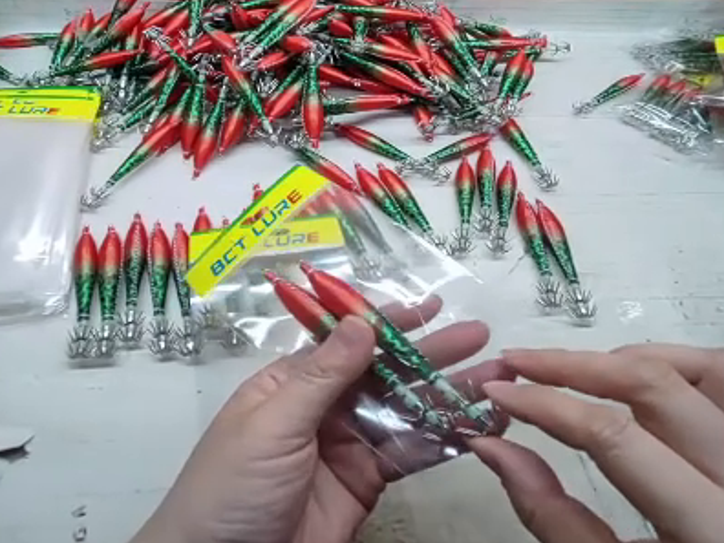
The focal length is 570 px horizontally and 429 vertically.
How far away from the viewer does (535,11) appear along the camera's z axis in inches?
20.14

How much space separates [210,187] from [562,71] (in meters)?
0.350

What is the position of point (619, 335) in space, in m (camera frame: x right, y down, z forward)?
(0.148, 0.042, 0.383)

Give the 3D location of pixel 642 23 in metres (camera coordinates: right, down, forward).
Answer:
(0.288, -0.326, 0.531)

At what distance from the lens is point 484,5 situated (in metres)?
0.484

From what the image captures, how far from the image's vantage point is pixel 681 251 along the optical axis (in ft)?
1.359

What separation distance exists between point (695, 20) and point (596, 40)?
0.342ft

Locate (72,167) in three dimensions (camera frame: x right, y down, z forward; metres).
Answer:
(-0.200, -0.092, 0.374)

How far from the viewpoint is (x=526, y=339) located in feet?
1.235

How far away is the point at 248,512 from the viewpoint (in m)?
0.221

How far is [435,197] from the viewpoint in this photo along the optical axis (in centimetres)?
40.9

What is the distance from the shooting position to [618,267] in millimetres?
404

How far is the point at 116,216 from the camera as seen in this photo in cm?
37.8

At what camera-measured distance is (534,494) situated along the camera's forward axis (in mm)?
221
